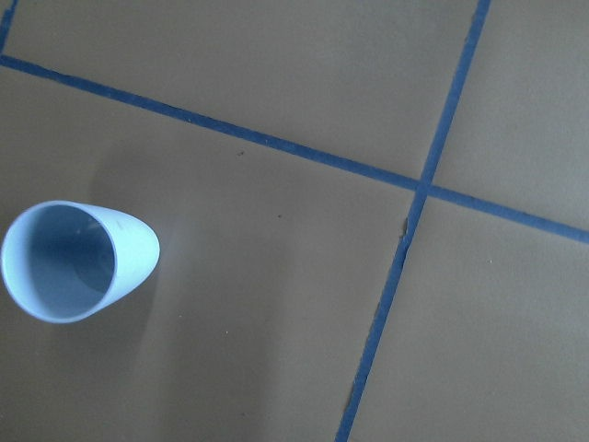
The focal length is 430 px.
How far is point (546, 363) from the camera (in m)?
0.357
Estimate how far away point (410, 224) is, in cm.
36.3
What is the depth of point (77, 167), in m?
0.378
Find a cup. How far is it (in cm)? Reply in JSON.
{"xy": [75, 257], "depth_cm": 34.1}
